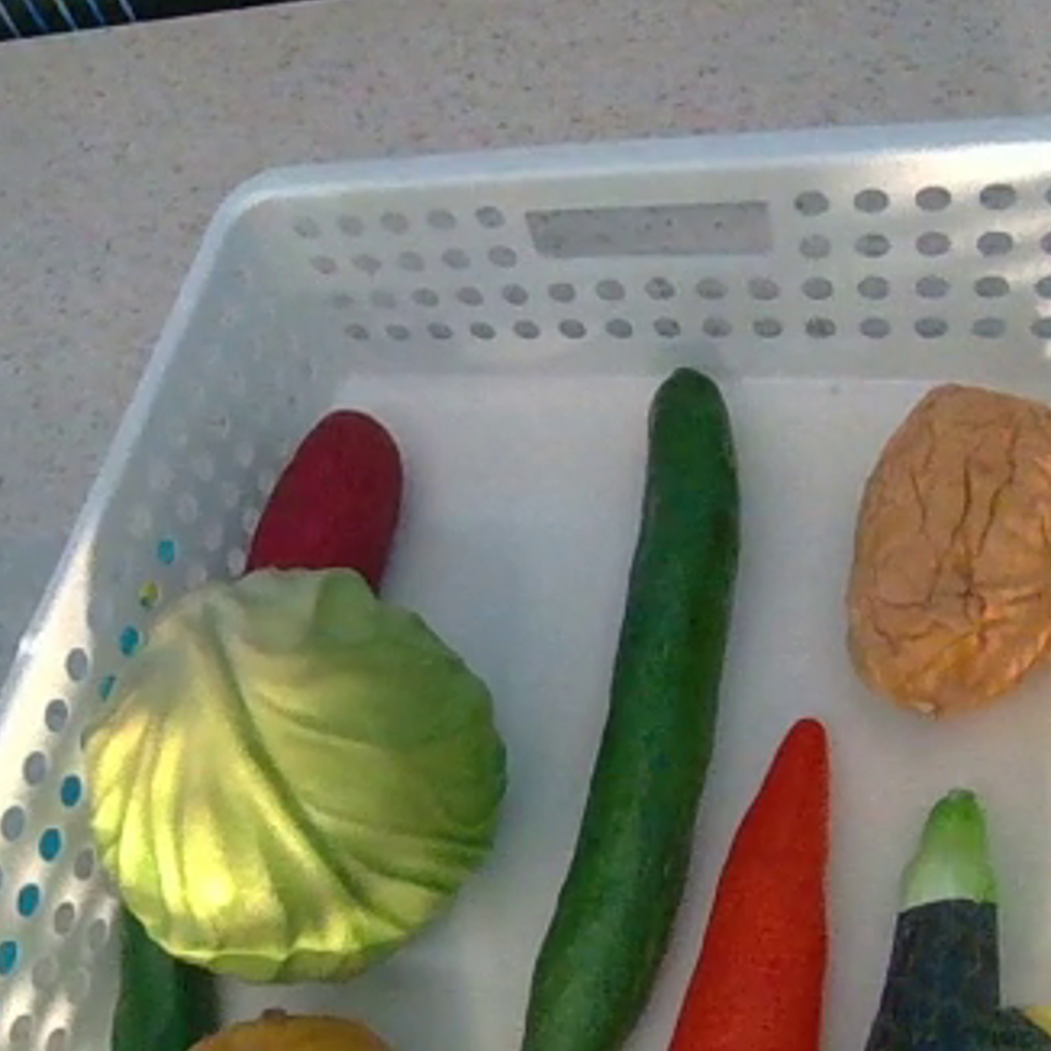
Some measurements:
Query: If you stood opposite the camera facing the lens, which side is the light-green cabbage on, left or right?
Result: Right.
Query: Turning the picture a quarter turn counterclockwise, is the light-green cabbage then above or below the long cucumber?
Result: Below.
